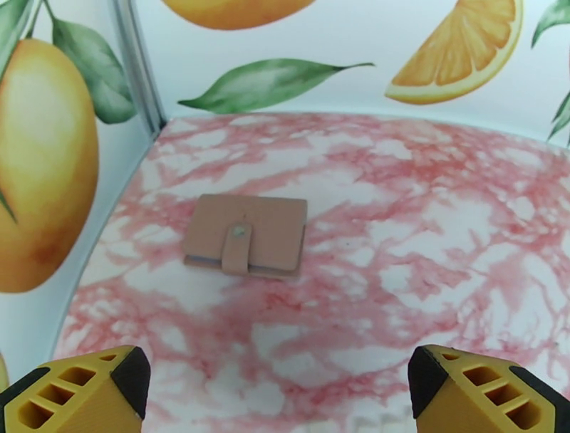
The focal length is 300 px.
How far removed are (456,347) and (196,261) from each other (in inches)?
9.06

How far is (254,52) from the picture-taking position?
0.383 meters

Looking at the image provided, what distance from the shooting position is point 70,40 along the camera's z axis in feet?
0.808

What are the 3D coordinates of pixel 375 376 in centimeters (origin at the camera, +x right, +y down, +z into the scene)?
(6.8, 11.1, 18.5)

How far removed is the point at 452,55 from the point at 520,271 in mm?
316

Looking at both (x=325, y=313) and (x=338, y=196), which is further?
(x=338, y=196)

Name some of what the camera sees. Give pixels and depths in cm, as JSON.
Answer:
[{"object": "closed pink wallet", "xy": [246, 235], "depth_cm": 25.2}]

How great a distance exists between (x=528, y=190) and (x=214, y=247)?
39.1 cm

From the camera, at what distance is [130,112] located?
41.3cm

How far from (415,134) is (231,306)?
318 mm

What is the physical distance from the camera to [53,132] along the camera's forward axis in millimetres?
260

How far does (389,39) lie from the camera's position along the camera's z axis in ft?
1.122

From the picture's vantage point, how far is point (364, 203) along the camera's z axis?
11.53 inches

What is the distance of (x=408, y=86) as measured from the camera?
1.270 ft

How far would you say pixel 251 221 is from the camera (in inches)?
10.42

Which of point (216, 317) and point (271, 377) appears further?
point (216, 317)

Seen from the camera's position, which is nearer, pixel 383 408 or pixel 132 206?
pixel 383 408

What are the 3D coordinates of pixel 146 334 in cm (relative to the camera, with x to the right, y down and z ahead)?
(-10.8, 9.3, 21.7)
